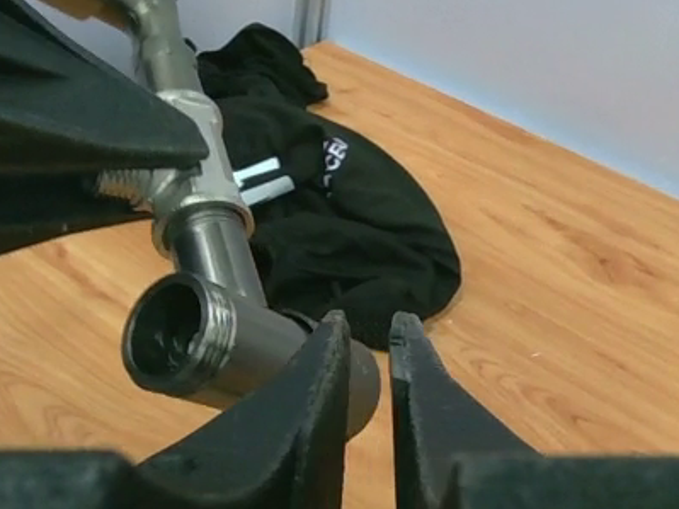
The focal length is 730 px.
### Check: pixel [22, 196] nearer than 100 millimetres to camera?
Nope.

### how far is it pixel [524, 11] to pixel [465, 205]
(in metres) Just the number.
0.228

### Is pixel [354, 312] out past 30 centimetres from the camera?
Yep.

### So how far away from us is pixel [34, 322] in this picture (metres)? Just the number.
0.485

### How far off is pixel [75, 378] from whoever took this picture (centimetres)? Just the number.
45.3

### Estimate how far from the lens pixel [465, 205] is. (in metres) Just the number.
0.643

